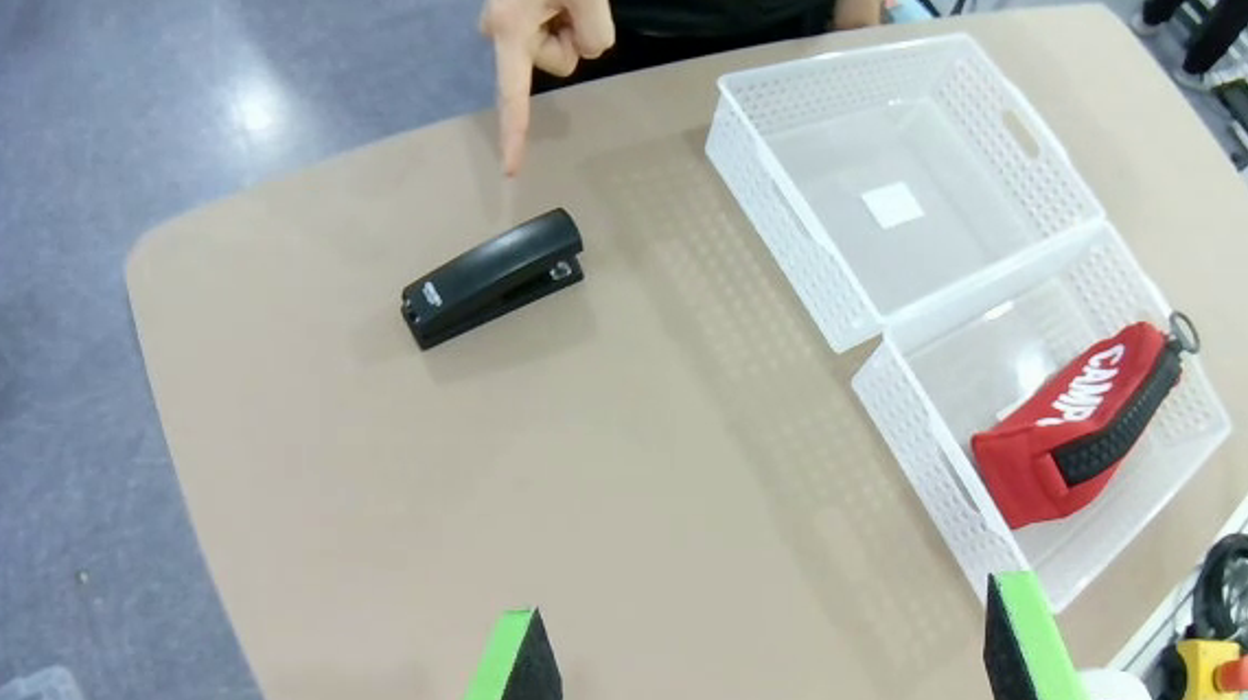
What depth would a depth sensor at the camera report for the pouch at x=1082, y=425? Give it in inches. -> About 19.1 inches
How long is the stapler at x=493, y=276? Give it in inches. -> About 4.6 inches
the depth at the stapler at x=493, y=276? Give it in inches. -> About 18.1 inches
